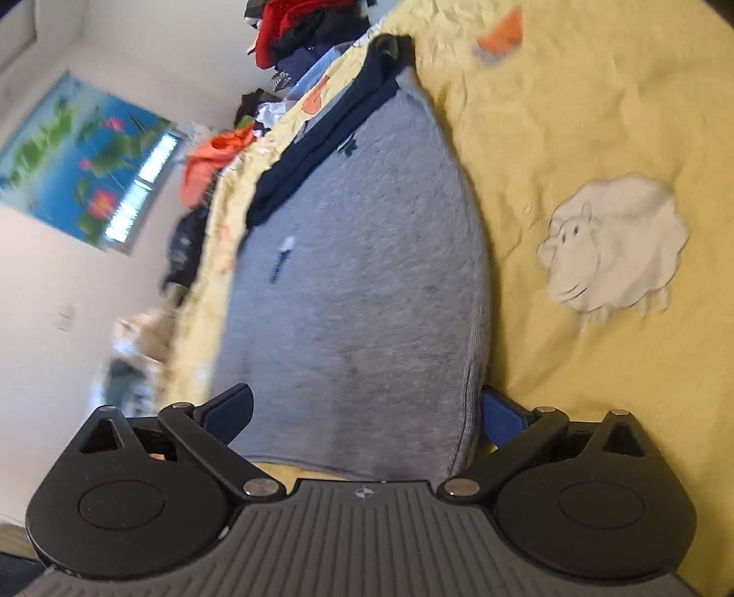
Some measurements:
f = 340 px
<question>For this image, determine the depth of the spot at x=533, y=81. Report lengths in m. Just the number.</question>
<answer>0.173</answer>
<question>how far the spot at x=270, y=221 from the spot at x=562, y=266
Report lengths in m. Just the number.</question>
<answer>0.446</answer>
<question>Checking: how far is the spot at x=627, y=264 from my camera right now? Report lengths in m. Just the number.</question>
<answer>0.105</answer>
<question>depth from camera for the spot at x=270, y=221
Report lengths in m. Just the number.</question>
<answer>0.497</answer>
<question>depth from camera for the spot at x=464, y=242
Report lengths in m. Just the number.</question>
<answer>0.180</answer>
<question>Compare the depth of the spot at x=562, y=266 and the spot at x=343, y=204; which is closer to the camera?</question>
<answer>spot at x=562, y=266</answer>
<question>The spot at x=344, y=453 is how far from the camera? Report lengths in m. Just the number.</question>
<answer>0.189</answer>
